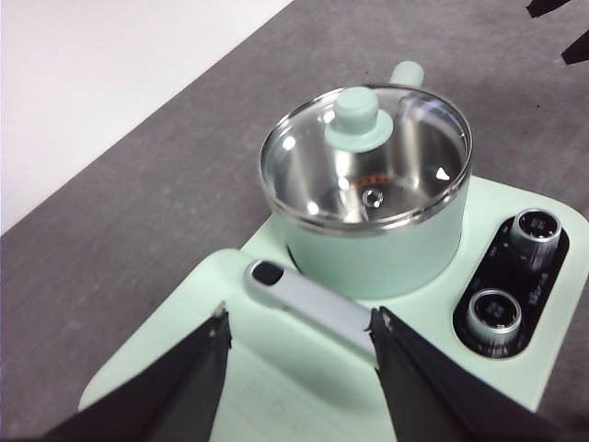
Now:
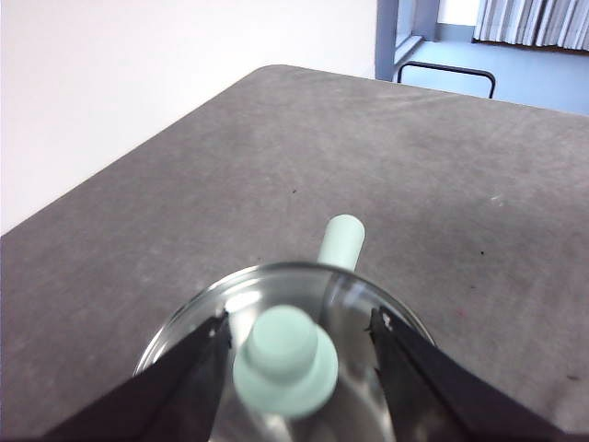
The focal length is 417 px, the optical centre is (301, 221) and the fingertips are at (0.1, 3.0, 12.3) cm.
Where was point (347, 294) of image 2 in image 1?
[418, 110]
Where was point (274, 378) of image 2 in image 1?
[350, 130]
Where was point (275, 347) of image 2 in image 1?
[353, 103]
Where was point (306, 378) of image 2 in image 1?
[371, 130]
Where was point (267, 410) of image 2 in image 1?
[345, 148]
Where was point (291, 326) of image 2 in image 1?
[363, 95]
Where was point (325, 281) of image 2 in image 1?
[398, 98]
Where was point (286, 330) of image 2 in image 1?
[360, 94]
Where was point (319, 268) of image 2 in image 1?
[390, 87]
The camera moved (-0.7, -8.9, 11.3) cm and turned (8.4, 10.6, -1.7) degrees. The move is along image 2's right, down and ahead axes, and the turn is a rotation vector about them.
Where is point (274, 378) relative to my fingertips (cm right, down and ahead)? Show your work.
In image 1: (350, 130)
Lens distortion: small
With the camera's turn undone = (350, 130) rotated by (-8.4, -10.6, 1.7) degrees = (274, 193)
Shift in y = 193 - 378 = -185 px
Pixels from centre = 193 - 221 = -28 px
Depth = (focal length × move down - pixels from centre × move ahead) / shift = (417 × (-8.9) - (-28) × 11.3) / (-185) = (-3711.3 - (-316.4)) / (-185) = -3394.9 / (-185) = 18.4 cm
Right of the camera = (x - centre x) × depth / focal length = (274 - 301) × 18.4 / 417 = -1.2 cm
Down from the camera = (y - centre y) × depth / focal length = (378 - 221) × 18.4 / 417 = 6.9 cm
Offset = (right, down, depth) - fingertips = (-1.2, 6.9, 18.4) - (0.1, 3.0, 12.3) = (-1.3, 3.9, 6.1) cm
Between the fingers? no
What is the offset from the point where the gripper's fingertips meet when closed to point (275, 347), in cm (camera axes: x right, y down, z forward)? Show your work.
In image 1: (353, 103)
Lens distortion: small
With the camera's turn undone = (353, 103) rotated by (-8.4, -10.6, 1.7) degrees = (278, 168)
Shift in y = 168 - 347 = -179 px
Pixels from centre = 168 - 221 = -53 px
Depth = (focal length × move down - pixels from centre × move ahead) / shift = (417 × (-8.9) - (-53) × 11.3) / (-179) = (-3711.3 - (-598.9)) / (-179) = -3112.4 / (-179) = 17.4 cm
Right of the camera = (x - centre x) × depth / focal length = (275 - 301) × 17.4 / 417 = -1.1 cm
Down from the camera = (y - centre y) × depth / focal length = (347 - 221) × 17.4 / 417 = 5.3 cm
Offset = (right, down, depth) - fingertips = (-1.1, 5.3, 17.4) - (0.1, 3.0, 12.3) = (-1.2, 2.3, 5.1) cm
Between the fingers? no
